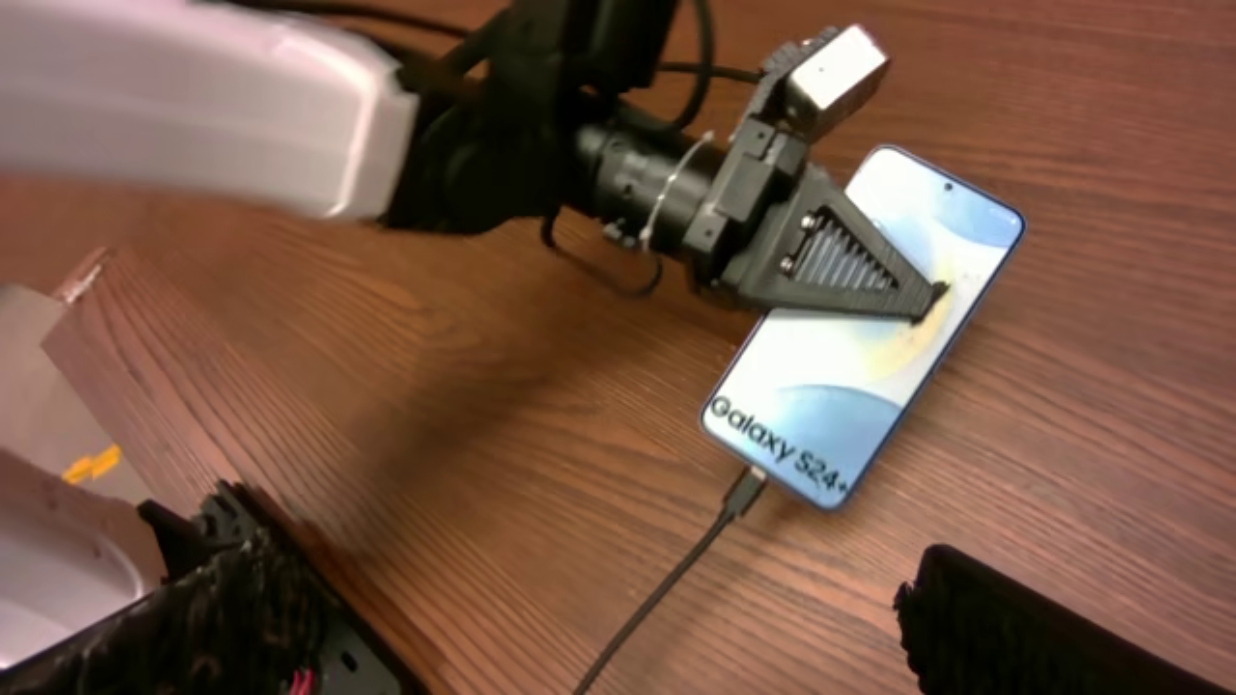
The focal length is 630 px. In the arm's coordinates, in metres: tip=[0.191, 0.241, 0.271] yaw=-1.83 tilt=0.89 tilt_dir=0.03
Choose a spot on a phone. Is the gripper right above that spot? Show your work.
Phone: pixel (825, 377)
Where the gripper would land: (786, 607)
Gap right in the picture ≈ 0.035 m
Gap up in the picture ≈ 0.093 m
Picture right, in the arm's axes = (cos(yaw), sin(yaw)) = (cos(-1.83), sin(-1.83)) = (-0.256, -0.967)
Picture up, in the arm's axes = (-sin(yaw), cos(yaw)) = (0.967, -0.256)
Move = gap right × picture right + gap up × picture up = 0.035 × (-0.256, -0.967) + 0.093 × (0.967, -0.256) = (0.081, -0.058) m
Target = tip + move = (0.191, 0.241) + (0.081, -0.058) = (0.272, 0.183) m
Length of the move = √(0.081² + (-0.058)²) = 0.100 m
Lined up (within 0.02 m)? 0.100 ≥ 0.02, so no
